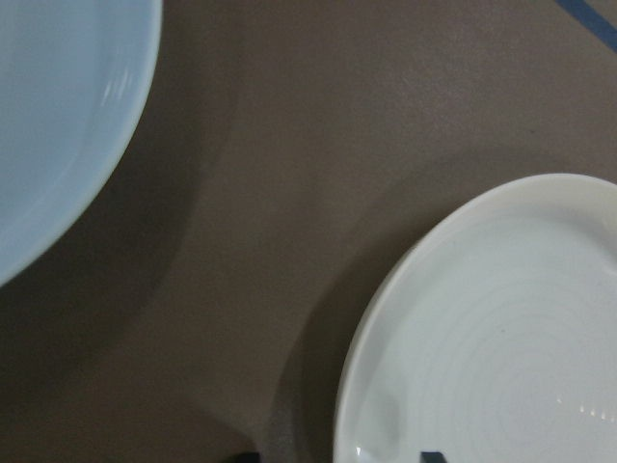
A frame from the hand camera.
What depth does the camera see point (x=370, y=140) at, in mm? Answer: 162 millimeters.
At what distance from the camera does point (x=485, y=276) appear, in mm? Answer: 176 millimeters.
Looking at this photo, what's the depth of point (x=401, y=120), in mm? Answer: 166 millimeters.
